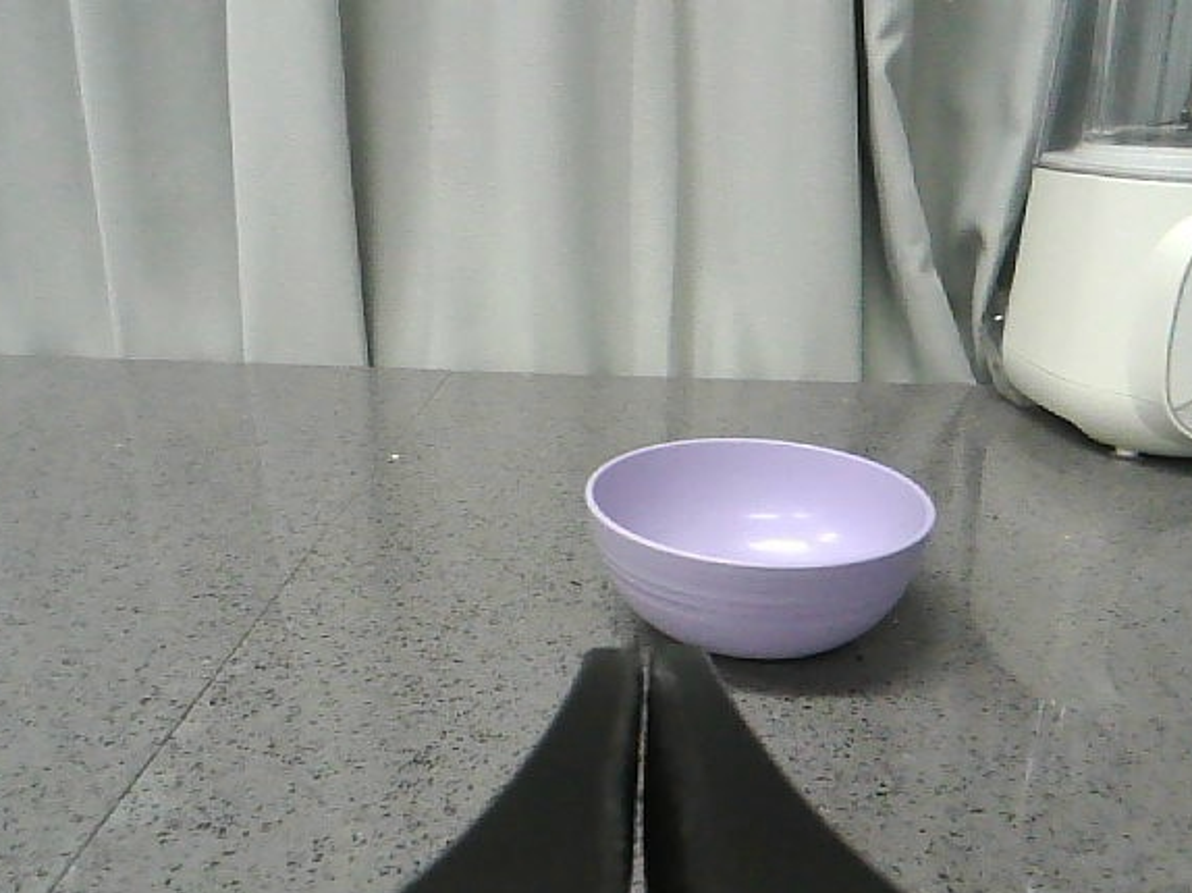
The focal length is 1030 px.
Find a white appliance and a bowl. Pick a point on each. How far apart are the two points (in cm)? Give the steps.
White appliance: pixel (1159, 320), depth ≈ 57.6 cm
Bowl: pixel (823, 524), depth ≈ 44.9 cm
Offset across the image ≈ 23.4 cm
Depth offset = 57.6 - 44.9 = 12.7 cm
Distance = √(offset across the image² + depth offset²) = √(23.4² + 12.7²) = 26.6 cm
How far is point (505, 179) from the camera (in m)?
0.765
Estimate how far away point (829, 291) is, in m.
0.779
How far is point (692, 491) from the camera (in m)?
0.454
